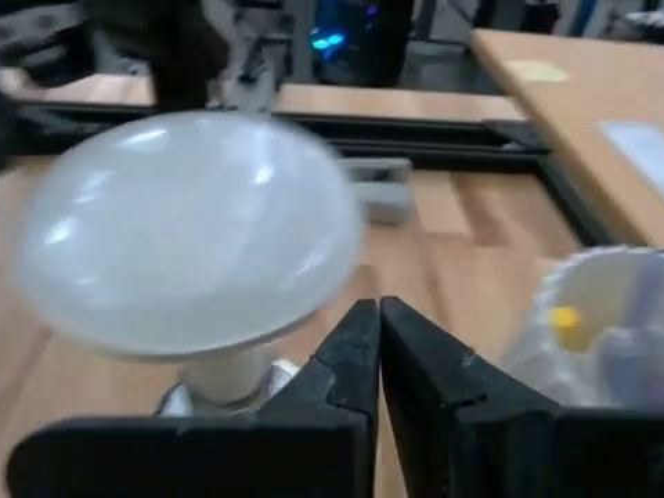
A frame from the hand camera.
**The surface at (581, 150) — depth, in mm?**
roughly 519 mm

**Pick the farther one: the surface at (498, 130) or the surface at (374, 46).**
the surface at (374, 46)

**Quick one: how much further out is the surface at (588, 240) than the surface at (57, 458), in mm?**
roughly 346 mm

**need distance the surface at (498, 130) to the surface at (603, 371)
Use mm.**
roughly 367 mm

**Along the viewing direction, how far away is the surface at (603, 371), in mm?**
roughly 162 mm

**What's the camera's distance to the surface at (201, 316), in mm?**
roughly 110 mm

